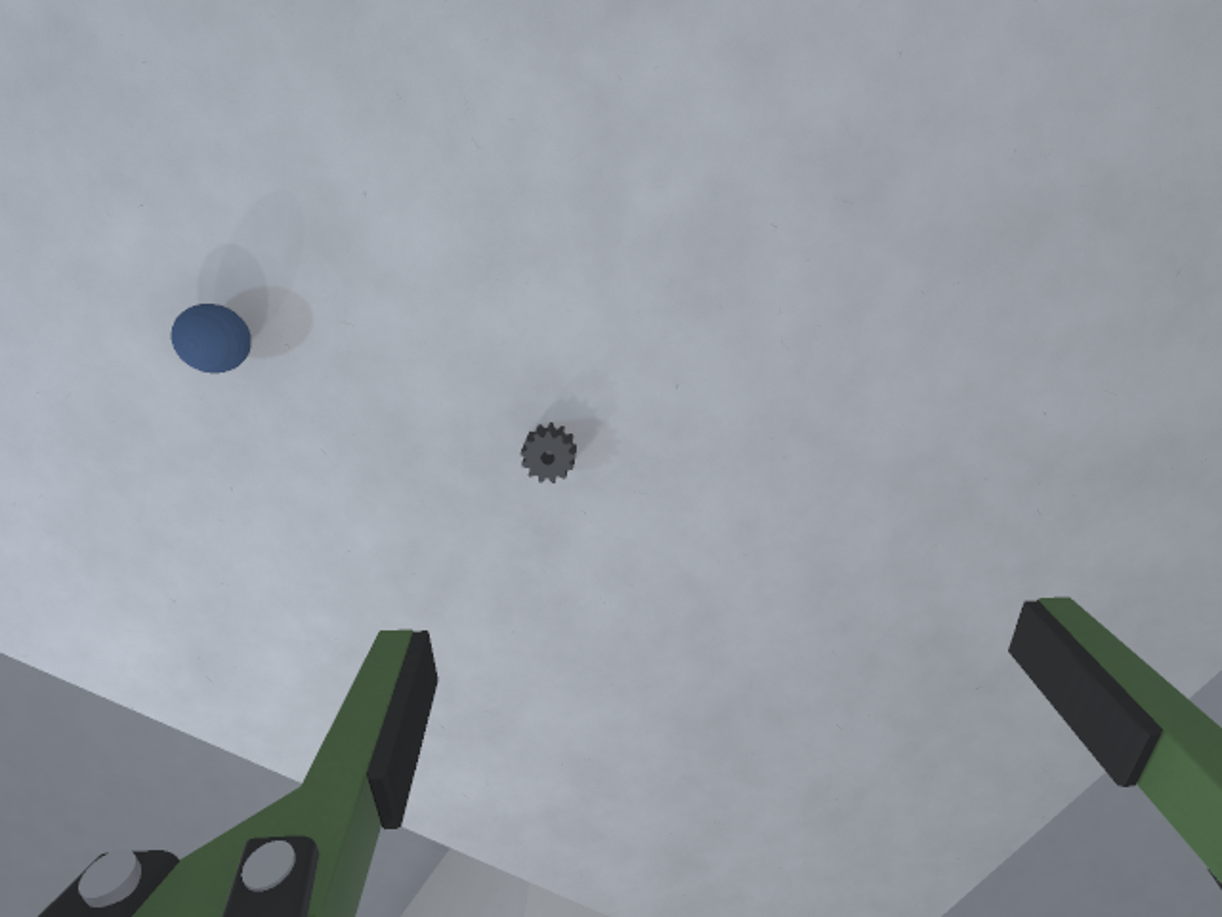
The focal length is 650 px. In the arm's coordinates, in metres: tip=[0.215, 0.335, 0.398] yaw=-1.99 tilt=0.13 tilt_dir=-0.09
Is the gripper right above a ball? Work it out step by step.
Ball: pixel (210, 339)
Where the gripper would land: (641, 324)
Gap right in the picture ≈ -0.240 m
Gap up in the picture ≈ 0.006 m (as if seen from straight overhead; perspective puts the point's pixel below the landing spot)
Picture right, in the arm's axes = (cos(yaw), sin(yaw)) = (cos(-1.99), sin(-1.99)) = (-0.407, -0.913)
Picture up, in the arm's axes = (-sin(yaw), cos(yaw)) = (0.913, -0.407)
Move = gap right × picture right + gap up × picture up = -0.240 × (-0.407, -0.913) + 0.006 × (0.913, -0.407) = (0.103, 0.217) m
Target = tip + move = (0.215, 0.335) + (0.103, 0.217) = (0.318, 0.552) m
Length of the move = √(0.103² + 0.217²) = 0.240 m
Lined up (within 0.02 m)? 0.240 ≥ 0.02, so no
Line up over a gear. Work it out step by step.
Gear: pixel (547, 461)
Where the gripper would land: (641, 324)
Gap right in the picture ≈ -0.061 m
Gap up in the picture ≈ -0.081 m
Picture right, in the arm's axes = (cos(yaw), sin(yaw)) = (cos(-1.99), sin(-1.99)) = (-0.407, -0.913)
Picture up, in the arm's axes = (-sin(yaw), cos(yaw)) = (0.913, -0.407)
Move = gap right × picture right + gap up × picture up = -0.061 × (-0.407, -0.913) + (-0.081) × (0.913, -0.407) = (-0.049, 0.089) m
Target = tip + move = (0.215, 0.335) + (-0.049, 0.089) = (0.166, 0.424) m
Length of the move = √((-0.049)² + 0.089²) = 0.102 m
Lined up before the move (within 0.02 m)? 0.102 ≥ 0.02, so no
